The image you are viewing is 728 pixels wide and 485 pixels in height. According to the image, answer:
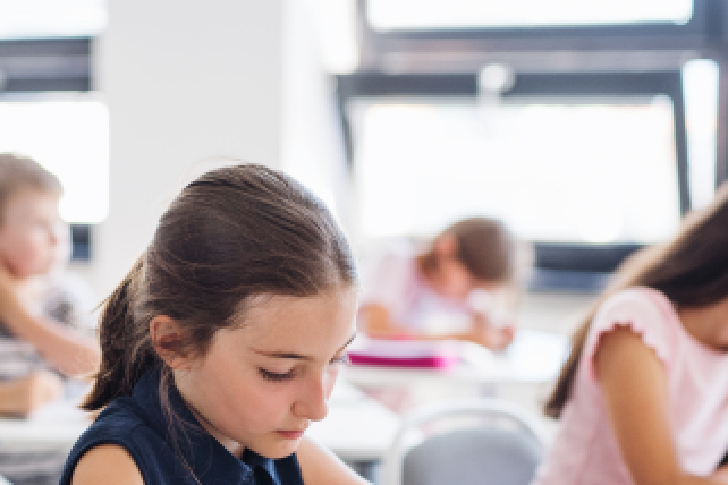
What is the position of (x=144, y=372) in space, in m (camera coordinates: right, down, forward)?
(-0.23, 0.13, 1.17)

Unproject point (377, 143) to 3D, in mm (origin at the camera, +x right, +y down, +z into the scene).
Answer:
(53, -382, 4446)

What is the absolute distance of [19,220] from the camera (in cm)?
252

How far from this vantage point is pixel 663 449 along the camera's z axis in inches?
61.1

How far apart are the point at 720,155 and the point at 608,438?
7.78 ft

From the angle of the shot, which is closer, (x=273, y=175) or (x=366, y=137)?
(x=273, y=175)

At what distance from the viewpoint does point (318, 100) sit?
431 cm

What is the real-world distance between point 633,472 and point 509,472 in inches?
15.9

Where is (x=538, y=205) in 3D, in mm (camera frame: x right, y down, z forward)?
(648, -138, 4218)

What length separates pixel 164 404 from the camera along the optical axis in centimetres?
110

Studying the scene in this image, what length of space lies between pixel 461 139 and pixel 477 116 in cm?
12

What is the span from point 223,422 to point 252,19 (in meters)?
3.05

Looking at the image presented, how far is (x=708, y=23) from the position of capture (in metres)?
3.92

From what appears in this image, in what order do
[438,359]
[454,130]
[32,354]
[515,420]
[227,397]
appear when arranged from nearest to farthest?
[227,397] < [515,420] < [32,354] < [438,359] < [454,130]

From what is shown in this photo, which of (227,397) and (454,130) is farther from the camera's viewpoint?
(454,130)

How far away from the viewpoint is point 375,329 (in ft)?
11.6

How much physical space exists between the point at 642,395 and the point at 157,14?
2919 millimetres

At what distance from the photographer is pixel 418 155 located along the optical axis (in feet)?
14.5

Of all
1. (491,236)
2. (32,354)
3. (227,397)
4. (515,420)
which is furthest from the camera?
(491,236)

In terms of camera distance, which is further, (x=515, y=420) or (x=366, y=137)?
(x=366, y=137)

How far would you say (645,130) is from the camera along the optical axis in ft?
13.2

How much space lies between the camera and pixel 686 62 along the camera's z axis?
3935 millimetres

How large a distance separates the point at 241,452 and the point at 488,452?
0.85 metres
